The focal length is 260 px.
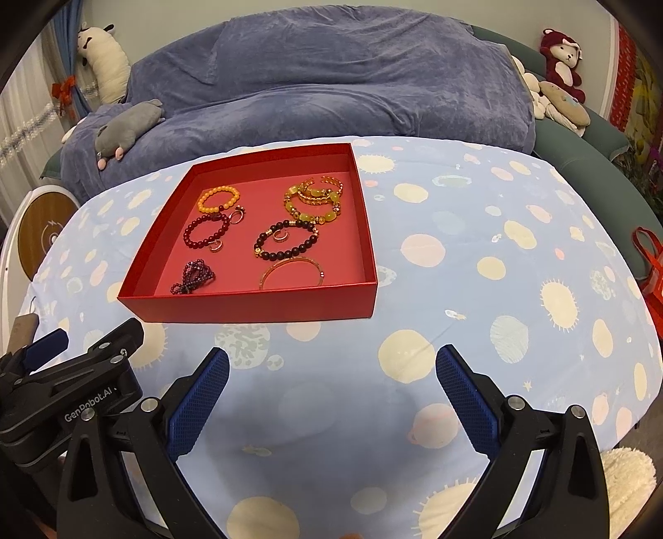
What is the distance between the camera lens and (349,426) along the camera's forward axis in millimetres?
162

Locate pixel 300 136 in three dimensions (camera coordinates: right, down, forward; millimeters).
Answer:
(-112, -489, 778)

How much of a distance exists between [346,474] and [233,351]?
0.134 metres

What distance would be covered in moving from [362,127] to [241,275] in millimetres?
762

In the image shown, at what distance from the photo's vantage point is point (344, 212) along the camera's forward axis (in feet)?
0.975

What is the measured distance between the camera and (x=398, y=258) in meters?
0.251

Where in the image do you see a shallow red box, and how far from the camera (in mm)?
(249, 309), 195 mm

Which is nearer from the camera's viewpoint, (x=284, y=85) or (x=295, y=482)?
(x=295, y=482)

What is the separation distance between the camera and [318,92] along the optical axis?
0.809 metres

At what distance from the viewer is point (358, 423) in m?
0.163

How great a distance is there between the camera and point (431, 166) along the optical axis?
0.366 m

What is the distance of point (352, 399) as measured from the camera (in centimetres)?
17.4

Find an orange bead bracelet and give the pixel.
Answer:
(218, 197)

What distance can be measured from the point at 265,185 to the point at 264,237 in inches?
4.50

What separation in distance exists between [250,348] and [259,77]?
1265 millimetres

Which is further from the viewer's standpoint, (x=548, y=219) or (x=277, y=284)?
(x=548, y=219)

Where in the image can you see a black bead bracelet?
[285, 240]

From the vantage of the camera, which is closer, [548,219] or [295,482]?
[295,482]

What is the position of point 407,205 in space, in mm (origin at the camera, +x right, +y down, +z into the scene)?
(94, -93, 303)

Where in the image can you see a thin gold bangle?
(291, 270)

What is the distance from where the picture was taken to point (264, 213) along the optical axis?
308 mm

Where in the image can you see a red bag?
(656,285)

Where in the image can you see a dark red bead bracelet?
(206,231)
